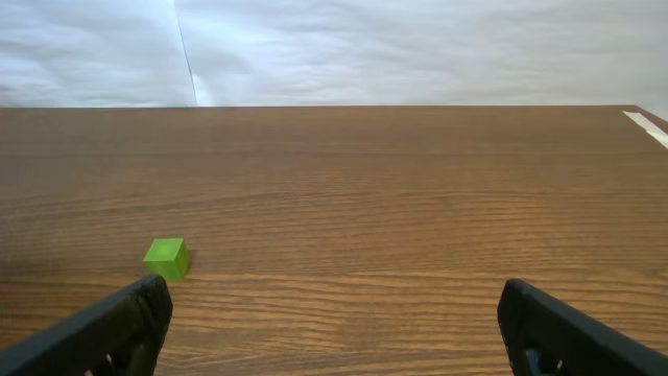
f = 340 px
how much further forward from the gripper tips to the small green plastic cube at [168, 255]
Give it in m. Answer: 0.154 meters
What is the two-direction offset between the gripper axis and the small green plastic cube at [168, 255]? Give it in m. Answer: left 0.143 meters; down 0.112 meters
